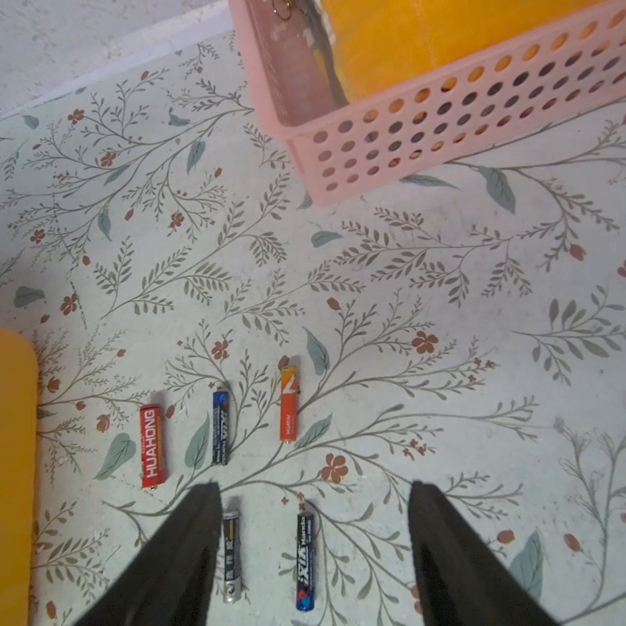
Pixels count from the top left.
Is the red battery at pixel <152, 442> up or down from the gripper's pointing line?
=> down
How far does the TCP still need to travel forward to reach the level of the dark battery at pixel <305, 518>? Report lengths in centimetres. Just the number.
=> 6.4
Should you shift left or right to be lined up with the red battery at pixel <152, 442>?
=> left
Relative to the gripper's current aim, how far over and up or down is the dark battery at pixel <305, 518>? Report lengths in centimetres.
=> 0.6 to the left, 9.9 down
